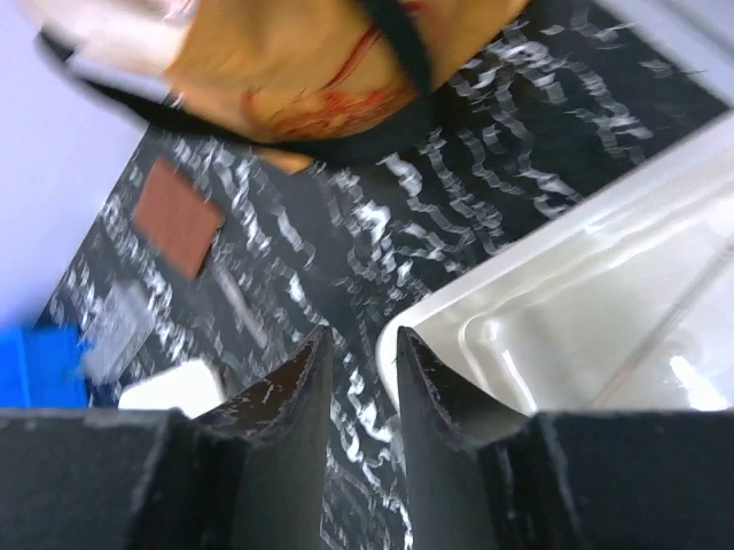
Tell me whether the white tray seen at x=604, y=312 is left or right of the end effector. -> right
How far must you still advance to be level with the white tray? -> 123 millimeters
